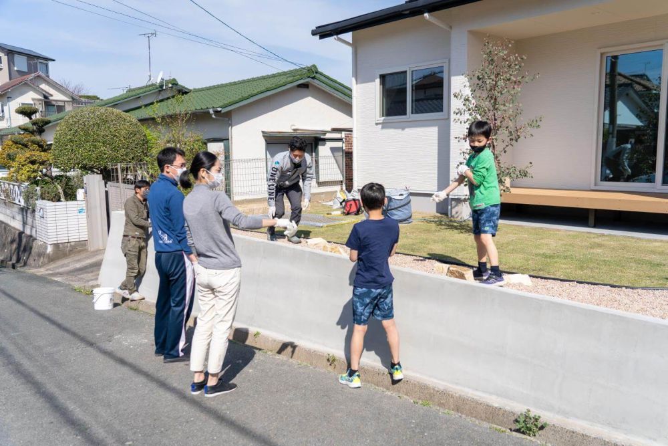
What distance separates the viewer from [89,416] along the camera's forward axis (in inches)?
166

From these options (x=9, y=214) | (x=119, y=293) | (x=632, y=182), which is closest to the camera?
(x=119, y=293)

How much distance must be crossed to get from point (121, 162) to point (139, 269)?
6970 millimetres

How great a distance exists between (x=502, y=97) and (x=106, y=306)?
25.1 ft

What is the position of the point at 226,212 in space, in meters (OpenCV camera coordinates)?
(-0.88, -0.08, 4.32)

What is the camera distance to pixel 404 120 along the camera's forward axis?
40.8ft

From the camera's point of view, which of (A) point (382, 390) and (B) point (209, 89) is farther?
(B) point (209, 89)

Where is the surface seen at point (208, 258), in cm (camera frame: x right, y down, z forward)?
(-104, 29, 441)

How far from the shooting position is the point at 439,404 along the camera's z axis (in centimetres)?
434

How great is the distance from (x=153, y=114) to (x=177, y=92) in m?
3.12

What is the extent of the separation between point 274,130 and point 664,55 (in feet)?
38.7

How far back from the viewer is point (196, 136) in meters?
16.6

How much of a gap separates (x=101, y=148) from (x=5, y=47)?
150 feet

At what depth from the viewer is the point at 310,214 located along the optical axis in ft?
40.3

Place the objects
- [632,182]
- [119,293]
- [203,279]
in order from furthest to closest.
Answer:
[632,182], [119,293], [203,279]

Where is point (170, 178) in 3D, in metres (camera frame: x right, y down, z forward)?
(-1.63, -0.44, 5.27)

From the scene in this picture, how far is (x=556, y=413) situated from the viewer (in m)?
3.78

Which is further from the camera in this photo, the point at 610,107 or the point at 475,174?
the point at 610,107

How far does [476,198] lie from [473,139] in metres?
0.62

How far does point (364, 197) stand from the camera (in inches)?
171

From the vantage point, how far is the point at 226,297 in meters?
4.43

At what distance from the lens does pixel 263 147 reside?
695 inches
